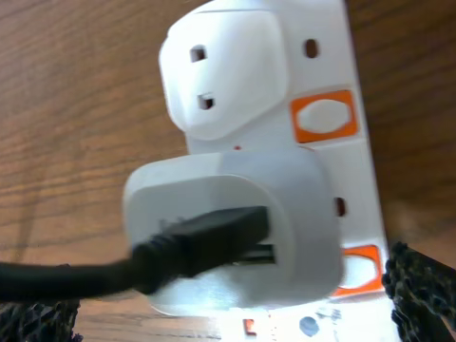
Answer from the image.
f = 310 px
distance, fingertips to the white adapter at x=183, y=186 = 0.03 meters
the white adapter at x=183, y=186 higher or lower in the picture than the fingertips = higher
